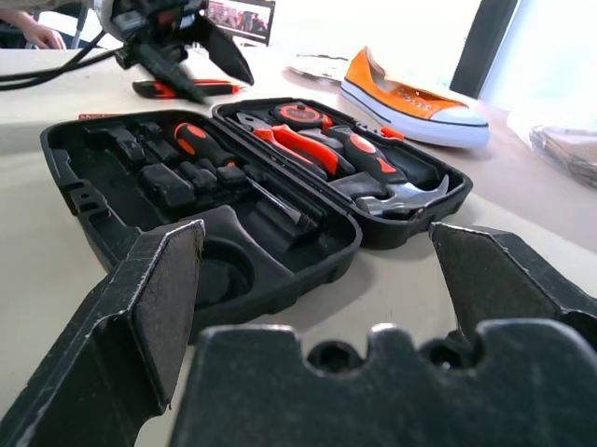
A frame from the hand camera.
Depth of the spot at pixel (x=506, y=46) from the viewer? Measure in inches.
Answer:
The spot at pixel (x=506, y=46) sits about 35.5 inches away.
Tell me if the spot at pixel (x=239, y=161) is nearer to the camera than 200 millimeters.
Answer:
Nope
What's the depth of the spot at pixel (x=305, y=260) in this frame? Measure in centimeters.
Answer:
Estimated at 23.8 centimeters.
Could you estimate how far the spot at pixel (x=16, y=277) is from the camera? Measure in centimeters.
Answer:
Somewhere near 20.0 centimeters.
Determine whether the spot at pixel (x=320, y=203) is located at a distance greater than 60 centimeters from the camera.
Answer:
Nope
